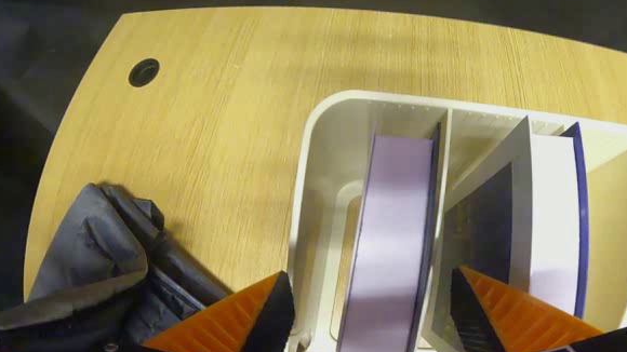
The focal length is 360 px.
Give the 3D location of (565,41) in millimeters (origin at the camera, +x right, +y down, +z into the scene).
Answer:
(389, -230, 391)

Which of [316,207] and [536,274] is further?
[316,207]

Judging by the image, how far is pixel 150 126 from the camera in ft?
1.39

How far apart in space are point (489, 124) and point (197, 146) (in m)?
0.33

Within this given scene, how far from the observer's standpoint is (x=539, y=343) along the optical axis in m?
0.07

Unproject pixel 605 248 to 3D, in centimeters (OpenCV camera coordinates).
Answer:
(23.4, 7.9, 20.3)

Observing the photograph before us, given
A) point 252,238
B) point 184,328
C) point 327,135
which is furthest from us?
point 252,238

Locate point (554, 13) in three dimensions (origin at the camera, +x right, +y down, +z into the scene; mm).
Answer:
(324, -246, 336)

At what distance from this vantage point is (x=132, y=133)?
0.42m

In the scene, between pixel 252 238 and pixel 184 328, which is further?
pixel 252 238

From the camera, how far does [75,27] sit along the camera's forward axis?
0.54 meters

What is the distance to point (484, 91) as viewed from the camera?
0.38 m

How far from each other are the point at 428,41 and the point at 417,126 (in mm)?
278

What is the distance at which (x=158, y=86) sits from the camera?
448 millimetres

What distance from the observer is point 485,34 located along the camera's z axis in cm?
41.2

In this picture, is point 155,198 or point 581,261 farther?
point 155,198

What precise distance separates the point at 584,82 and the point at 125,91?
0.68 meters

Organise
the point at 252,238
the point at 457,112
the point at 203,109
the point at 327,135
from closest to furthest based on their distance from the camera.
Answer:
the point at 457,112 < the point at 327,135 < the point at 252,238 < the point at 203,109

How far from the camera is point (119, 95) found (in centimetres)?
45.3

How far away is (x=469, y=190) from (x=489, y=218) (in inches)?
2.07

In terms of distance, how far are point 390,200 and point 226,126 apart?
0.978 feet

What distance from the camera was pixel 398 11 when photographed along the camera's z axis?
433 millimetres

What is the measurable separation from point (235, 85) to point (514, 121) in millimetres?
347
